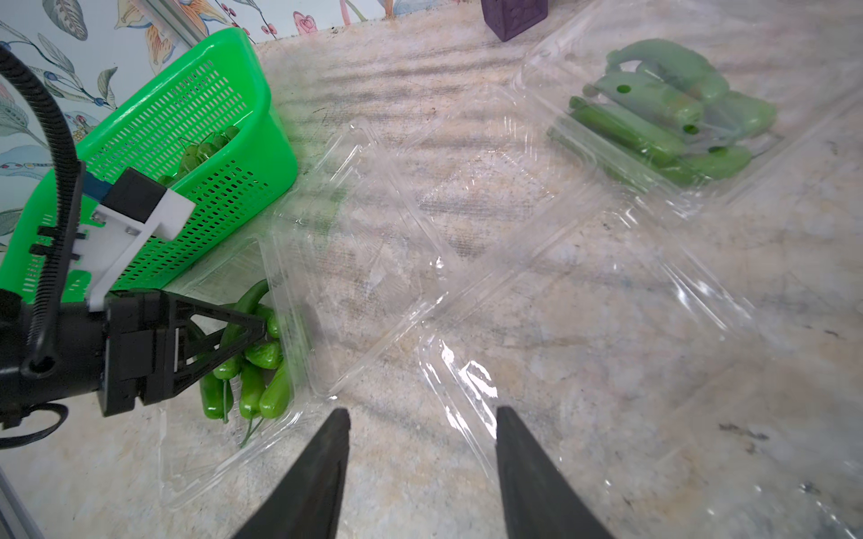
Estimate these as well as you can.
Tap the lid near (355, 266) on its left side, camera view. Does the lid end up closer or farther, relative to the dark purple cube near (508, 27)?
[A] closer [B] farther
[A]
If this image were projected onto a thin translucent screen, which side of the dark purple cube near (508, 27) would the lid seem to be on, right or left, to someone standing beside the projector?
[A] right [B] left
[B]
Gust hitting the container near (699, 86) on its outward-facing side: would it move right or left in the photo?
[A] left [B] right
[A]
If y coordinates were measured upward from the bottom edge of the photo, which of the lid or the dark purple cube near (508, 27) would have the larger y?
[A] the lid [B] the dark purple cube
[B]
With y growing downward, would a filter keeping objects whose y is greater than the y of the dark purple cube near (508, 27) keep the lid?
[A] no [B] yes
[B]
